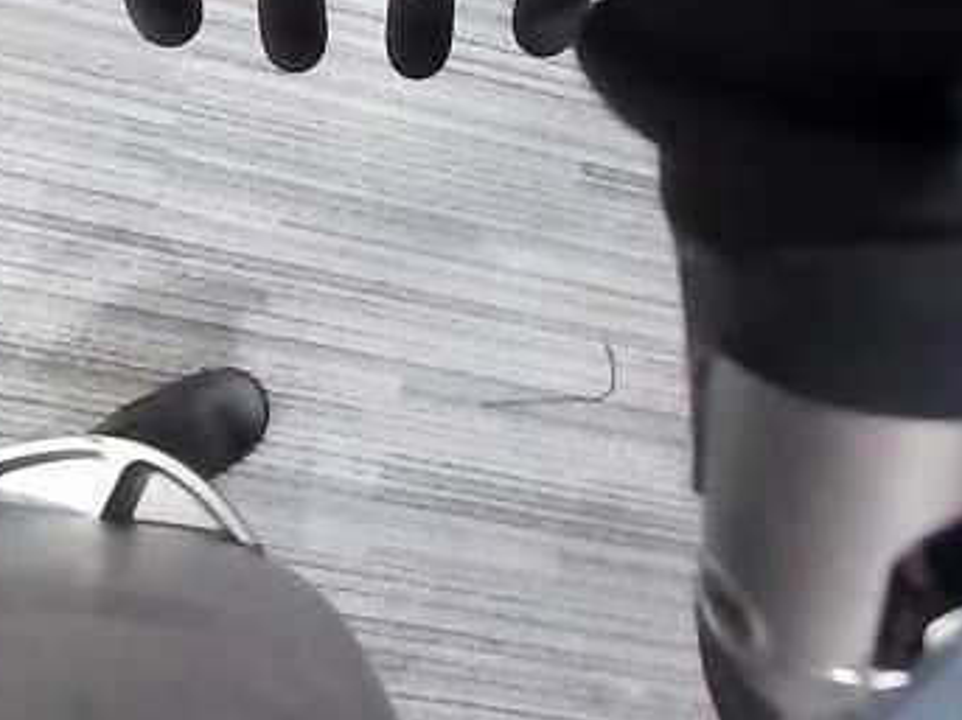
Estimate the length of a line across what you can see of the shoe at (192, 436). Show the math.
Physical size ~ 6.5 cm
Opposite edges: (168, 387), (212, 475)
Apparent size = sqrt((212 - 168)**2 + (475 - 387)**2) = 98 px
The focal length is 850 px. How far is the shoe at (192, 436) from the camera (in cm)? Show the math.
Depth = focal length * physical size / apparent size = 850 * 6.5 / 98 = 56.4 cm
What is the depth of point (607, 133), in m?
0.685
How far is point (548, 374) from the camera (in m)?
0.629
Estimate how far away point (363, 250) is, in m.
0.633
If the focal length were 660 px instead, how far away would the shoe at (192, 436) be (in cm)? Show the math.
Depth = focal length * physical size / apparent size = 660 * 6.5 / 98 = 43.8 cm
